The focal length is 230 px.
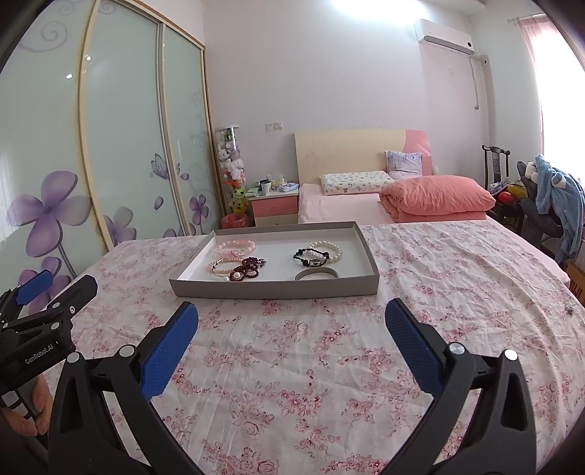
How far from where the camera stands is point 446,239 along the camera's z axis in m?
0.411

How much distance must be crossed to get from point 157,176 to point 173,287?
1.348 meters

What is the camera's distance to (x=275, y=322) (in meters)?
0.278

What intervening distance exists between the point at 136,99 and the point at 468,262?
70.13 inches

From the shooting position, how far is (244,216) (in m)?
2.196

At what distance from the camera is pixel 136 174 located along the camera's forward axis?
1.120 metres

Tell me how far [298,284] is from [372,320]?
110 millimetres

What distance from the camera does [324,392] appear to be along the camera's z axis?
179mm

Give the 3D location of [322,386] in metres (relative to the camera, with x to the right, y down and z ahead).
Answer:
(0.030, 0.147, 0.185)

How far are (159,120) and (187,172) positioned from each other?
0.538 m

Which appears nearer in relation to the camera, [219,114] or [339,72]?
[339,72]

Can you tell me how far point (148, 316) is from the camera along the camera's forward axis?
29.1cm

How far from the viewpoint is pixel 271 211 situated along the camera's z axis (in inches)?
83.55

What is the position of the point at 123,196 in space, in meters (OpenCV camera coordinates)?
(-0.964, -0.233, 1.012)

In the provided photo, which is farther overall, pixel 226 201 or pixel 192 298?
pixel 226 201

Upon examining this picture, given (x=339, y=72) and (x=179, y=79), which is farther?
(x=339, y=72)

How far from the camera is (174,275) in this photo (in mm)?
347
